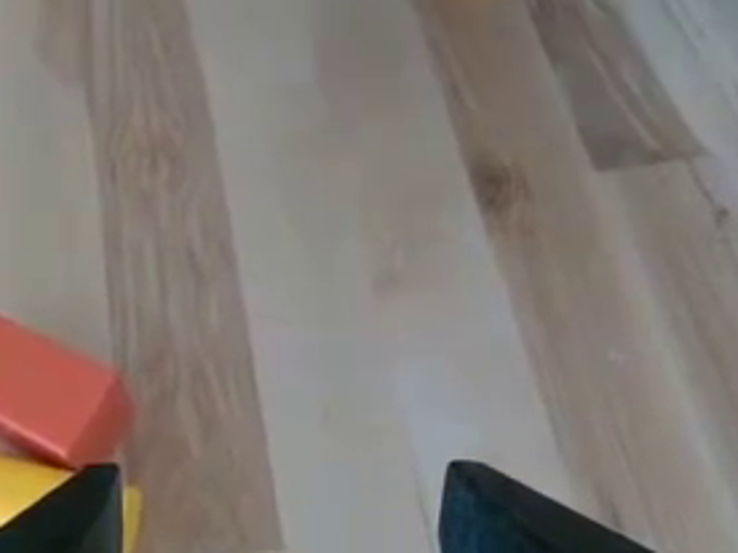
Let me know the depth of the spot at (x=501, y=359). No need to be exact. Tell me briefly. Somewhere near 292 mm.
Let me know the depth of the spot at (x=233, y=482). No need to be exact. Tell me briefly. Somewhere near 263 mm.
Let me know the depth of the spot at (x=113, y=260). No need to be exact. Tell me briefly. Somewhere near 303 mm.
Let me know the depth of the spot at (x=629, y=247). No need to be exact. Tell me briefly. Somewhere near 317 mm.
